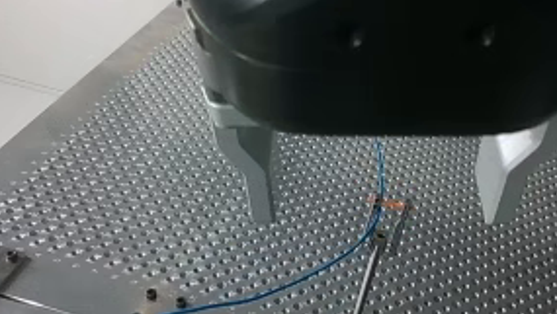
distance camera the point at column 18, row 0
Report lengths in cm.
184.4 centimetres from the camera.

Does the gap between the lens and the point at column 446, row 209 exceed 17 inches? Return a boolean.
True

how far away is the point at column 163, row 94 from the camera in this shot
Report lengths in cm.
It's about 87.0 centimetres away.

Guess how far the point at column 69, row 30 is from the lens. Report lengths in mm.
Estimated at 1855 millimetres.

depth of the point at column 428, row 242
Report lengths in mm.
The camera is 682 millimetres from the point at column 428, row 242.

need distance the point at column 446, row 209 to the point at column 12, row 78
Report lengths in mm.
About 1718 millimetres, straight-line.

